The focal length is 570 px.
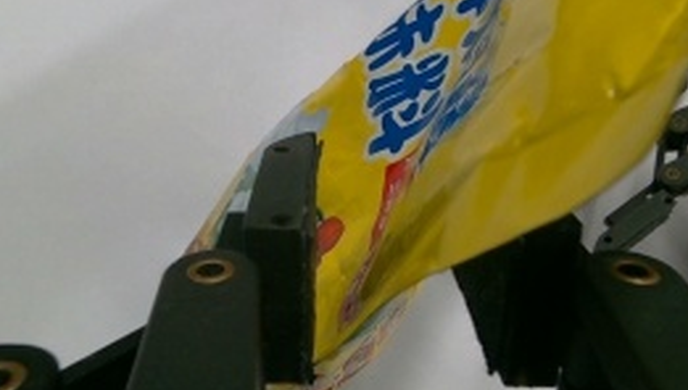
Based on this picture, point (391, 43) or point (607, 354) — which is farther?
point (391, 43)

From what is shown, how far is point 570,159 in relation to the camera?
6.6cm

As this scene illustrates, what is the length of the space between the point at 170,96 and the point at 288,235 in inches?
7.22

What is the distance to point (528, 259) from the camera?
81 mm

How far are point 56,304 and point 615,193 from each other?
29.3 cm

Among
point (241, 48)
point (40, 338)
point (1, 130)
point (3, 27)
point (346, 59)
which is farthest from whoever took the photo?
point (346, 59)

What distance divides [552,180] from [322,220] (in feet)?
0.194

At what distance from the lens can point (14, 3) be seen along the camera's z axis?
0.761ft

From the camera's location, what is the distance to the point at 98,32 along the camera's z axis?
0.242 meters

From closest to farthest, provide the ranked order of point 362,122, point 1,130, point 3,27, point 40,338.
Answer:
point 362,122, point 40,338, point 1,130, point 3,27

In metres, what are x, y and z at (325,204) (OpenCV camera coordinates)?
(-0.004, 0.002, 0.120)

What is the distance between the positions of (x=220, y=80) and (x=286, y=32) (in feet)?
0.172

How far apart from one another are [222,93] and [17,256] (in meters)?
0.109

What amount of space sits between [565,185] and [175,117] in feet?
0.652

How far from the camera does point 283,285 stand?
0.259 ft

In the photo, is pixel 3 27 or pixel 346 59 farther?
pixel 346 59

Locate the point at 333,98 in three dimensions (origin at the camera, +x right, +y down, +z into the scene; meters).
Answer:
(-0.003, -0.022, 0.131)

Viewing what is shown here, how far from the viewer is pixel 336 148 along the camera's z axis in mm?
123

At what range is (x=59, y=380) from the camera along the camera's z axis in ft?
0.198

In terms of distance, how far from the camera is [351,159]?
11.8cm

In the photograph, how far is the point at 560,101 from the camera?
68 millimetres

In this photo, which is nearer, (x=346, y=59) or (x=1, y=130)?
(x=1, y=130)

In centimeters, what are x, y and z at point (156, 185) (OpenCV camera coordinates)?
(-7.2, -0.4, 21.8)
